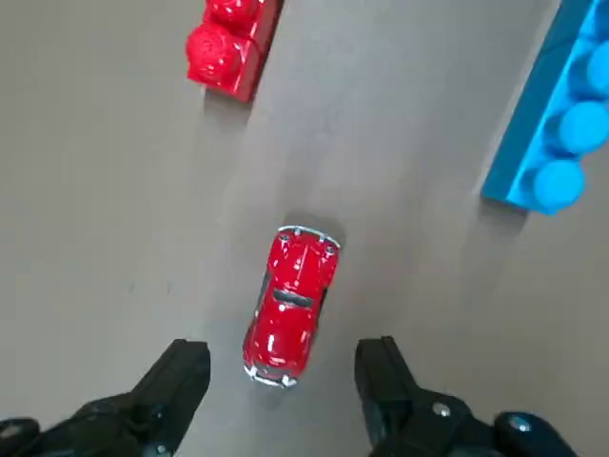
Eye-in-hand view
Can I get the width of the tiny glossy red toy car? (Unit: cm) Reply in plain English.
Somewhere near 4.2 centimeters.
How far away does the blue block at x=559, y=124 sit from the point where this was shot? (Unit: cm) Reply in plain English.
Looks like 19.5 centimeters.
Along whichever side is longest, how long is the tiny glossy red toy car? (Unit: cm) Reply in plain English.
About 11.1 centimeters.
